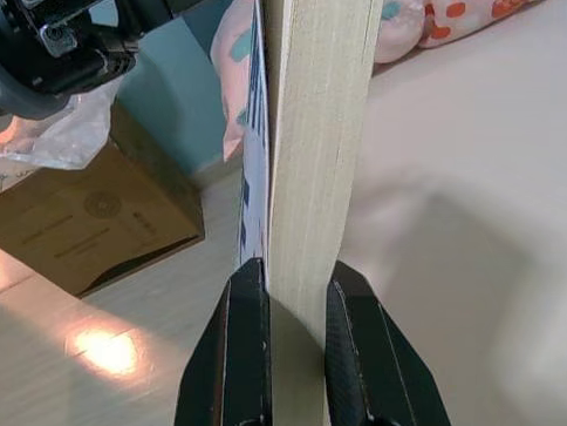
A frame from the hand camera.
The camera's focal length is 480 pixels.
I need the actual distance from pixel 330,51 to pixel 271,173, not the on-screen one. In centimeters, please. 2.3 cm
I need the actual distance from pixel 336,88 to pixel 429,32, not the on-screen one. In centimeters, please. 60.2 cm
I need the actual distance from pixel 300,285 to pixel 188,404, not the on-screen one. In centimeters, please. 3.0 cm
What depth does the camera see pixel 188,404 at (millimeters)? 67 mm
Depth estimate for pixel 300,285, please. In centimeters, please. 8.8 cm
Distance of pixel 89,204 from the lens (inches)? 39.1 in
